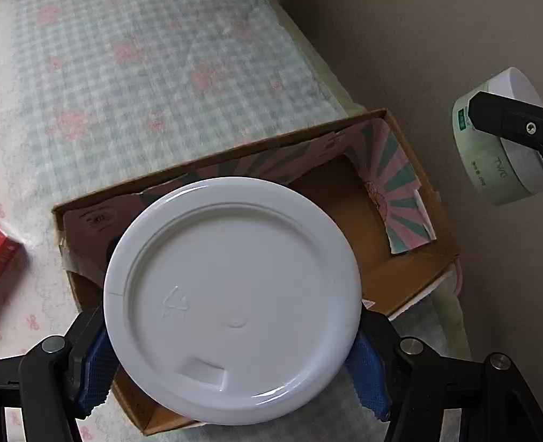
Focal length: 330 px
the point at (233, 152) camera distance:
25.1 cm
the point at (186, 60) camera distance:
37.1 cm
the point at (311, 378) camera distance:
8.2 cm
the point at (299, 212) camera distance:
8.8 cm
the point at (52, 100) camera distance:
30.2 cm
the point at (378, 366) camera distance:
7.5 cm
